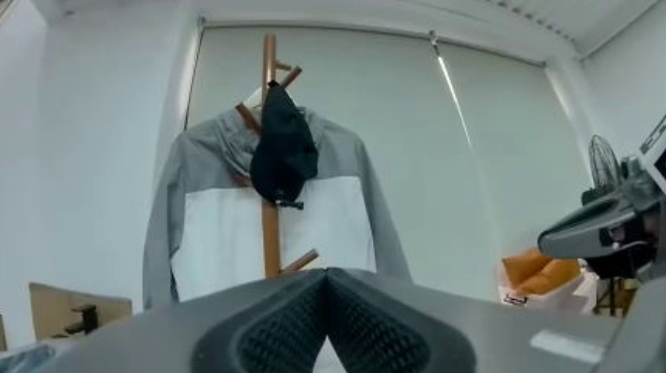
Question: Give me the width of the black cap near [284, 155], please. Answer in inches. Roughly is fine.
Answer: 5 in.

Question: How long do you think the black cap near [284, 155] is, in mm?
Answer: 189 mm.

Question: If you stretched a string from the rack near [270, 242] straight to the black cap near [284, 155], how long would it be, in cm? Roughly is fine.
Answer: 17 cm.

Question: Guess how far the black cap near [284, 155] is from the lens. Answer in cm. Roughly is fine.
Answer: 43 cm.

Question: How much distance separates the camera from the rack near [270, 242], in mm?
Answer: 426 mm.

